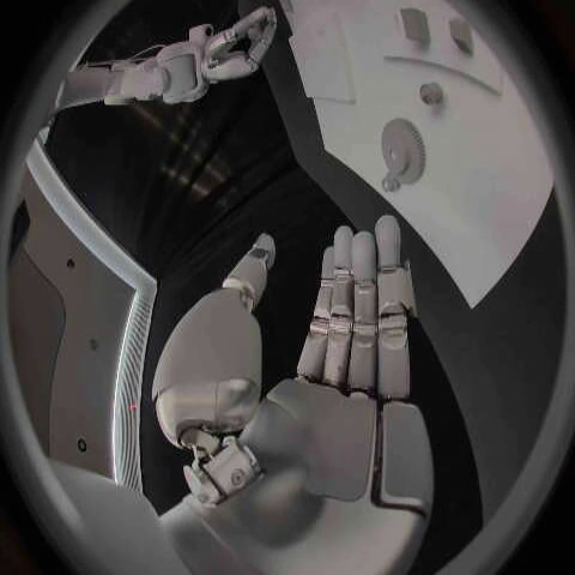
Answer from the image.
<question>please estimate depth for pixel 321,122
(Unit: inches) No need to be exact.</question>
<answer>10in.</answer>
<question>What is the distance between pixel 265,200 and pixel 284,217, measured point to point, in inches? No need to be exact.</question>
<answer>8in.</answer>
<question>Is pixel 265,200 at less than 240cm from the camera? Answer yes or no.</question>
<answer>Yes.</answer>
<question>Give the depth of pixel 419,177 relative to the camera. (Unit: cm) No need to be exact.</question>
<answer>12cm.</answer>
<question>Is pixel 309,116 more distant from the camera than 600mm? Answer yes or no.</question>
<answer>No.</answer>
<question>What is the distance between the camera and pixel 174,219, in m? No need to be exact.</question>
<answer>0.98m.</answer>
